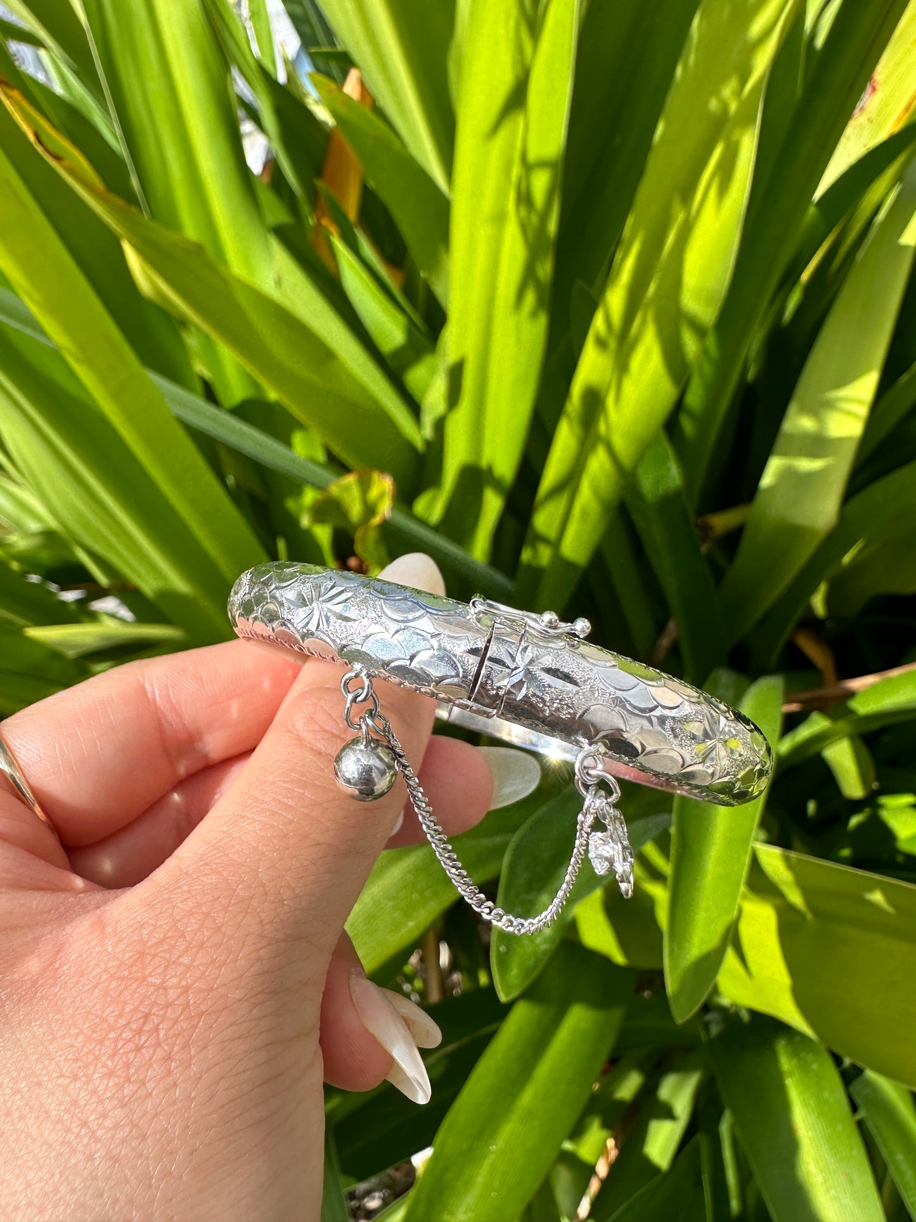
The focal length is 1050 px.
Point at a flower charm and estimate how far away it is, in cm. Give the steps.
Pixel: (612, 847)
Edges: (602, 798), (624, 898)
Apparent span = sqrt((624 - 602)**2 + (898 - 798)**2) = 102 px
True span ~ 1.1 cm
Distance from the camera = focal length * true span / apparent span = 1050 * 1.1 / 102 = 11.3 cm
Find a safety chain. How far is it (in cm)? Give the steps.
Pixel: (449, 853)
Edges: (346, 719), (632, 887)
Apparent span = sqrt((632 - 346)**2 + (887 - 719)**2) = 332 px
True span ~ 3.8 cm
Distance from the camera = focal length * true span / apparent span = 1050 * 3.8 / 332 = 12.0 cm
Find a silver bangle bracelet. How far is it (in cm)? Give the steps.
Pixel: (503, 701)
Edges: (232, 598), (756, 796)
Apparent span = sqrt((756 - 232)**2 + (796 - 598)**2) = 560 px
True span ~ 6.1 cm
Distance from the camera = focal length * true span / apparent span = 1050 * 6.1 / 560 = 11.4 cm
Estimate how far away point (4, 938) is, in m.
0.100
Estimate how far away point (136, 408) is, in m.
0.143
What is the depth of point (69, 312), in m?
0.132
